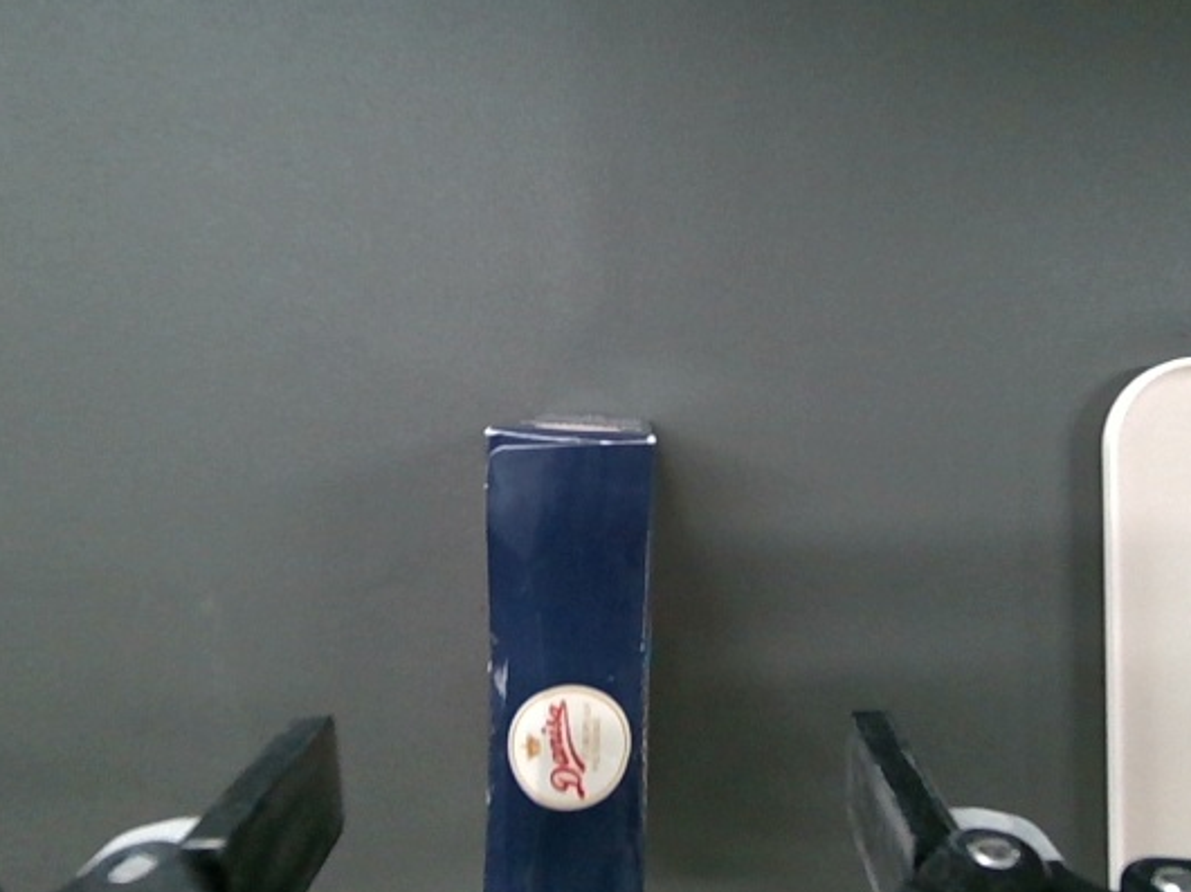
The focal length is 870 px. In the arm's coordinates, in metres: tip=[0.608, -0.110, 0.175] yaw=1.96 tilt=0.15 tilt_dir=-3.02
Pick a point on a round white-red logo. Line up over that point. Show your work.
Round white-red logo: at (571, 744)
Where the gripper would land: (590, 643)
Error right in the image ~ -0.005 m
Error up in the image ~ -0.025 m
Image right, in the arm's axes = (cos(yaw), sin(yaw)) = (cos(1.96), sin(1.96)) = (-0.379, 0.925)
Image up, in the arm's axes = (-sin(yaw), cos(yaw)) = (-0.925, -0.379)
Move = error right * image right + error up * image up = -0.005 * (-0.379, 0.925) + (-0.025) * (-0.925, -0.379) = (0.025, 0.005) m
New position = tip + move = (0.608, -0.110) + (0.025, 0.005) = (0.633, -0.105) m
Length of the move = sqrt(0.025**2 + 0.005**2) = 0.025 m
Lined up to begin with (within 0.02 m)? 0.025 >= 0.02, so no
